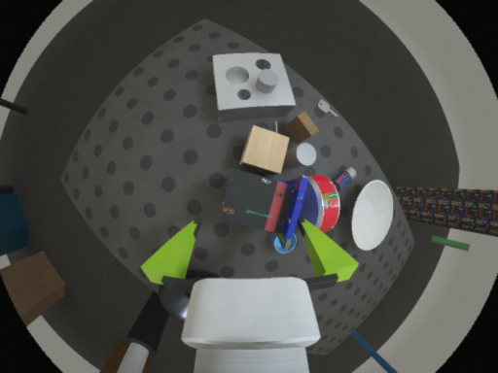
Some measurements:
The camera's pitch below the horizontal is 82 degrees.
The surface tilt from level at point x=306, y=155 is 0 degrees.
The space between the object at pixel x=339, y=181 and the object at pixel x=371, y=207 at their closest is 1.0 inches.
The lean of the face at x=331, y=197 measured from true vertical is 72 degrees.
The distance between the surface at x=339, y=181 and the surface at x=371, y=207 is 5.2 inches.
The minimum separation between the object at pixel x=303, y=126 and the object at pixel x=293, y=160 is 0.6 inches.
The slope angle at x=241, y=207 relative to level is 0 degrees.
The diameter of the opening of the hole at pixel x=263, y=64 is 1.0 inches.
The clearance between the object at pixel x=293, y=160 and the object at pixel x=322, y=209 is 0.6 inches.
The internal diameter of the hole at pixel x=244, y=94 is 0.8 inches.
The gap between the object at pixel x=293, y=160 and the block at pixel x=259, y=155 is 0.5 inches.
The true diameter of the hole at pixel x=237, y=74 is 1.4 inches.
